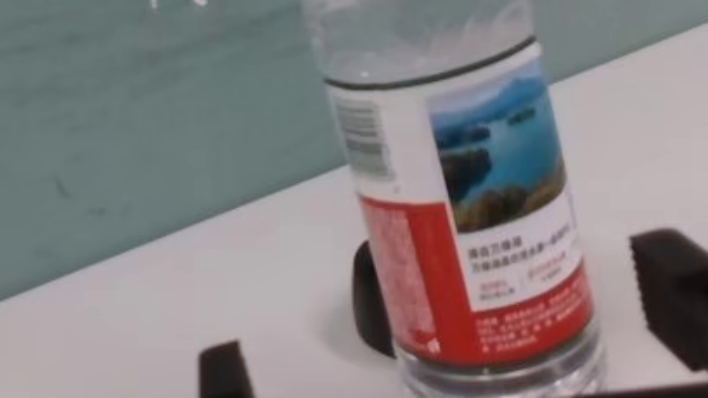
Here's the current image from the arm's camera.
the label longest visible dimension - 0.087 m
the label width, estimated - 0.058 m
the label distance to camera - 0.287 m
